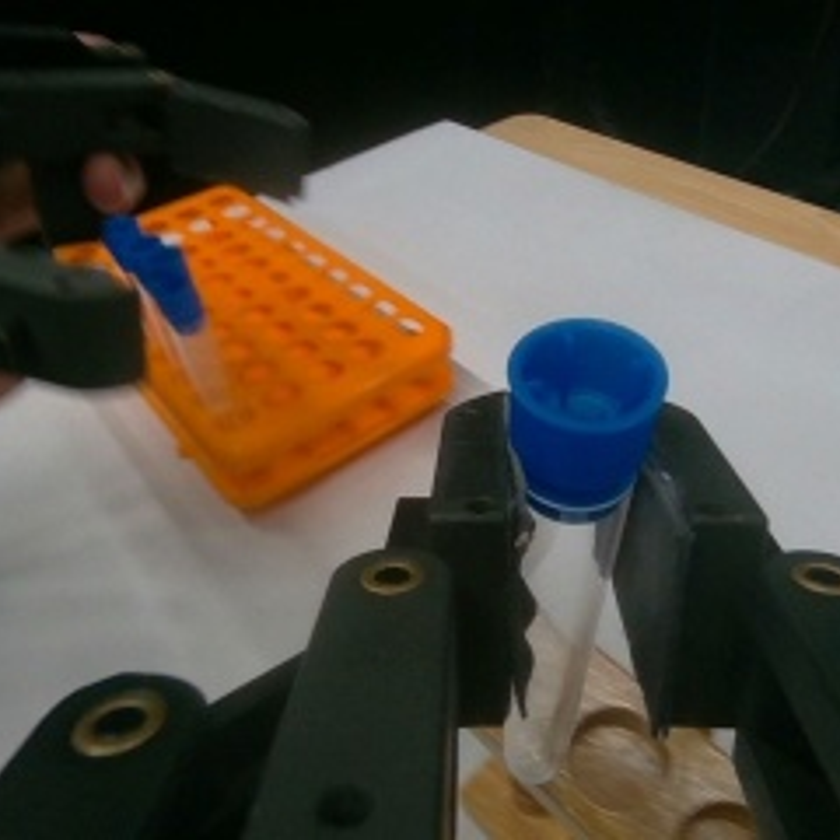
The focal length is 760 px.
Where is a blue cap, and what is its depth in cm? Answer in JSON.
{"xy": [589, 376], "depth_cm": 7.2}
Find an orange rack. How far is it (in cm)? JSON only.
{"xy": [327, 348], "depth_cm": 35.5}
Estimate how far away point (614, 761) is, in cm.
16.9
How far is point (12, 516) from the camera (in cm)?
35.7
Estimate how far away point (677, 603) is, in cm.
7.3
